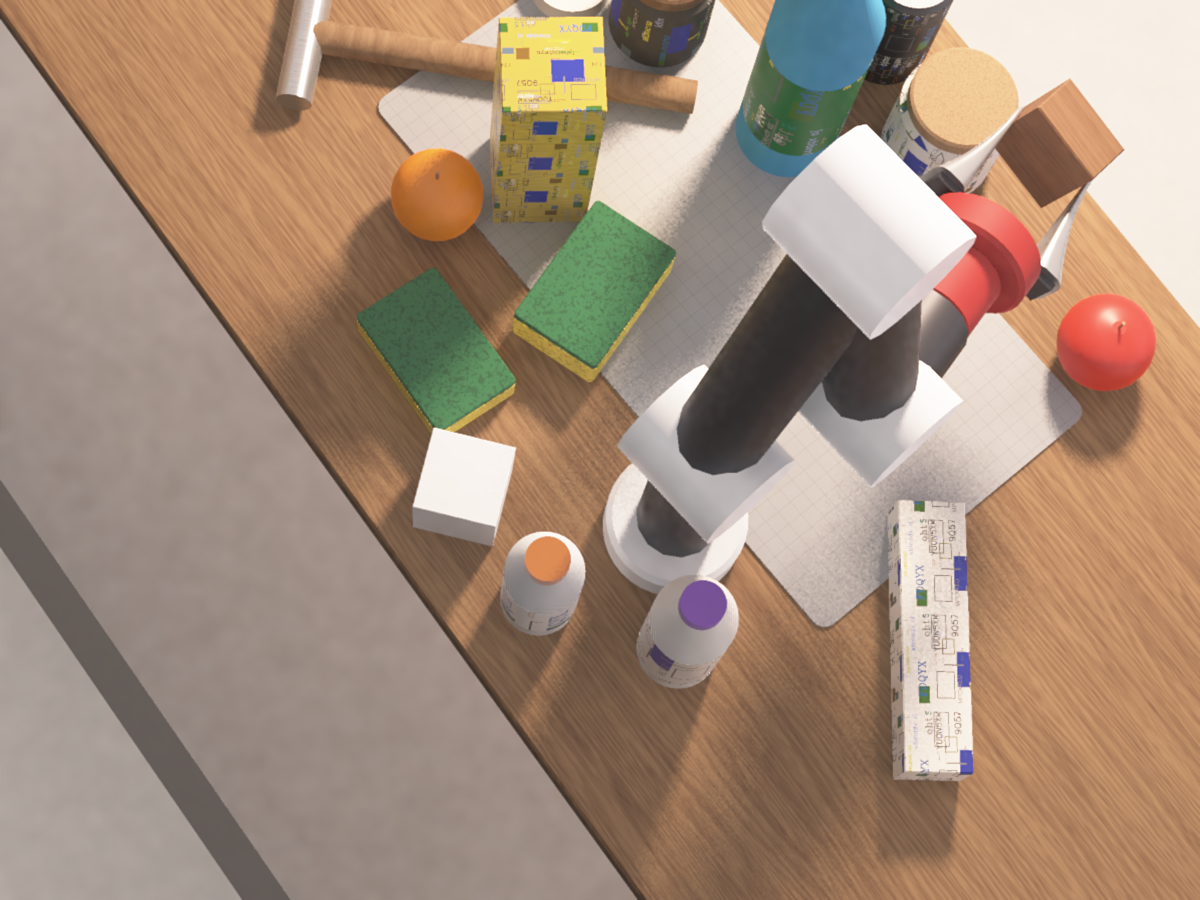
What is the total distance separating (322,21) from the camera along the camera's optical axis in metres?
1.643

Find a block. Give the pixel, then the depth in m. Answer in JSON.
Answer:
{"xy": [463, 487], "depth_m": 1.522}

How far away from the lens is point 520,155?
1.517 metres

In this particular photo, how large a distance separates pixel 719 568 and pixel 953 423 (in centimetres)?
21.5

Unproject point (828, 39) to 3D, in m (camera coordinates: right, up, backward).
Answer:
(0.150, 0.269, -1.466)

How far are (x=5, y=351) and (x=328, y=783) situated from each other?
588 mm

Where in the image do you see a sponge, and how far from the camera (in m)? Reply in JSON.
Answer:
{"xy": [593, 291], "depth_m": 1.586}

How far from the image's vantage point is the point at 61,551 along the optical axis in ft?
7.767

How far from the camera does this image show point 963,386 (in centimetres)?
162.9

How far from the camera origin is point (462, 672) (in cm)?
236.6

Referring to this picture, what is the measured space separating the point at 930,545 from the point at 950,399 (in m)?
0.247

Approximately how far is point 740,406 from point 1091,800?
1.507 feet

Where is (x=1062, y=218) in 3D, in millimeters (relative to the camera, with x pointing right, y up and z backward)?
(298, 149, -1440)

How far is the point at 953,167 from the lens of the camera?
140.0 centimetres

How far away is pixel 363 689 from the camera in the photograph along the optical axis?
2352 millimetres

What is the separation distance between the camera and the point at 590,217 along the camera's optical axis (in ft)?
5.253

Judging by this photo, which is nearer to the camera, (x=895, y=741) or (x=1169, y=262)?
(x=895, y=741)

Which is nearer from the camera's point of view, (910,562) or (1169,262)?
(910,562)

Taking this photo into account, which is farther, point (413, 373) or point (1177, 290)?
point (1177, 290)
